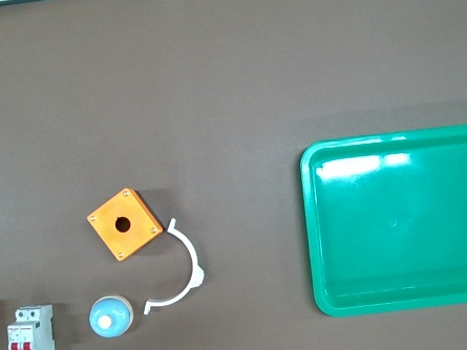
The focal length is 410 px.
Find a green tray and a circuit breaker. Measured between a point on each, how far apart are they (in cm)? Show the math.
Green tray: at (418, 214), depth ≈ 62.7 cm
Circuit breaker: at (30, 332), depth ≈ 57.0 cm
Difference in the image plane ≈ 59.7 cm
Depth difference = 62.7 - 57.0 = 5.7 cm
Distance = √(difference in the image plane² + depth difference²) = √(59.7² + 5.7²) = 60.0 cm
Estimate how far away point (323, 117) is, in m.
0.62
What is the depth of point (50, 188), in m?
0.63
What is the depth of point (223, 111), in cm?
62.1
